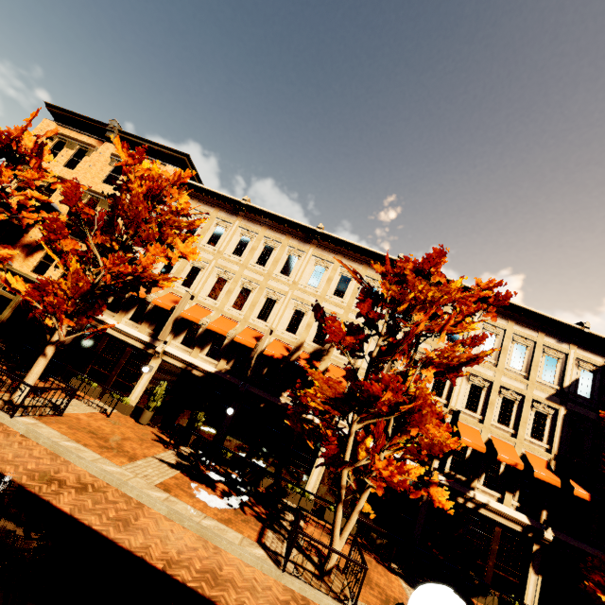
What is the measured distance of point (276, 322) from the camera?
55.0 feet

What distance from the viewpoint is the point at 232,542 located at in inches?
323

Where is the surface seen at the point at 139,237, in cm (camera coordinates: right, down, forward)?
(-635, -252, 1177)

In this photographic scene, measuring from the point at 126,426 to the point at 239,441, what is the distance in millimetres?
5155

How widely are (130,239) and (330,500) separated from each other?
14448mm

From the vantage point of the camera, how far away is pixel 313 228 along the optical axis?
17953 mm

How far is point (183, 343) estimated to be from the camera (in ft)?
54.7

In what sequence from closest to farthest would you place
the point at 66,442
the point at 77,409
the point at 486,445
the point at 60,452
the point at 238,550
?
the point at 238,550, the point at 60,452, the point at 66,442, the point at 77,409, the point at 486,445

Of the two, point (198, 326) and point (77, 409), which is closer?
point (77, 409)

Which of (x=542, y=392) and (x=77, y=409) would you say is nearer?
(x=77, y=409)

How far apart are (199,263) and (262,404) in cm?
899

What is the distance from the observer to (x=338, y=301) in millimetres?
17297

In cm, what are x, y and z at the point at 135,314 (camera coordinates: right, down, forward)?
(-953, 68, 1728)

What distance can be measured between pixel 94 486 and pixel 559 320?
20933mm

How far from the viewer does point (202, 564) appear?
704 cm

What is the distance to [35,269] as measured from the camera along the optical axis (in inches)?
709

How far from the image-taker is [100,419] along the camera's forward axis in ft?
42.0

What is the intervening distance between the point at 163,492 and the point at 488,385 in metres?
15.2

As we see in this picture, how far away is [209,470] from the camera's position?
504 inches

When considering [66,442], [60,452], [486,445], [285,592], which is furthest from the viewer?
[486,445]

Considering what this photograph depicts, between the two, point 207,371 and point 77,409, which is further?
point 207,371

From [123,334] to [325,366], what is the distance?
11195 millimetres

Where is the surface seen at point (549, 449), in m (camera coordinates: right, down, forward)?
(11.94, 7.10, 14.61)
